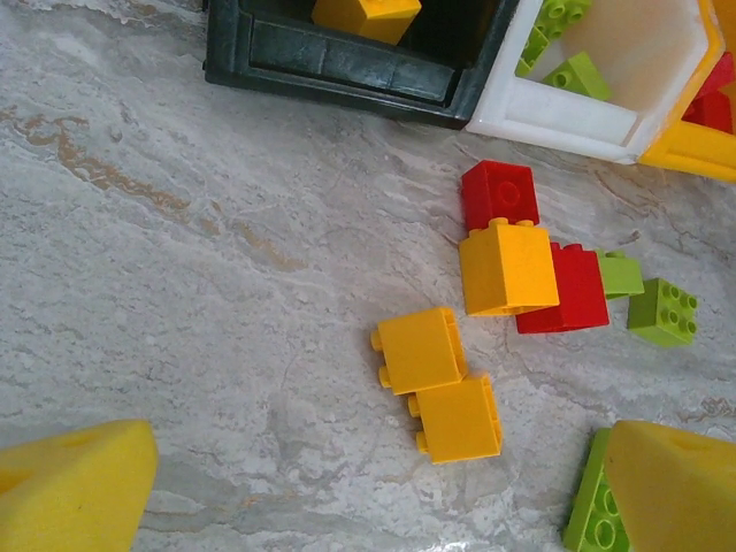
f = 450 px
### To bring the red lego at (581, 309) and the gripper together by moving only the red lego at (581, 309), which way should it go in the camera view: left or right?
left

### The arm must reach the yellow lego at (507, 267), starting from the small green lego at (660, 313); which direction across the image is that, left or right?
left

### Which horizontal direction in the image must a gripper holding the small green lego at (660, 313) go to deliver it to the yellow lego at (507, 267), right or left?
left

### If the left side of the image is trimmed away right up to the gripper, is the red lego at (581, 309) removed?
no

